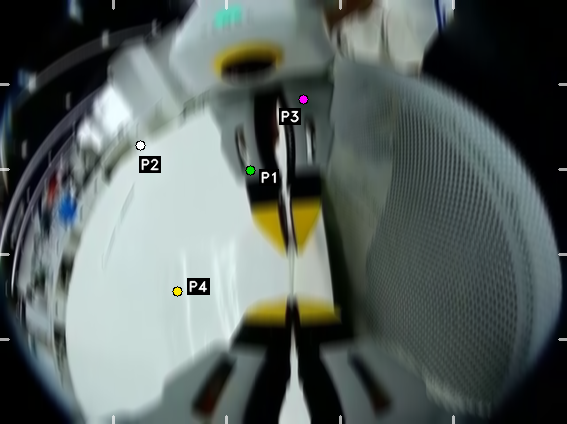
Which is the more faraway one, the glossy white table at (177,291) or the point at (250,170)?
the glossy white table at (177,291)
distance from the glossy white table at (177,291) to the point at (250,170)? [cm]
about 21.5 centimeters
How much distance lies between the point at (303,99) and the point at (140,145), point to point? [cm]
about 322.5 centimeters
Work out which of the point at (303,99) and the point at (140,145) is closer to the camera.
the point at (303,99)
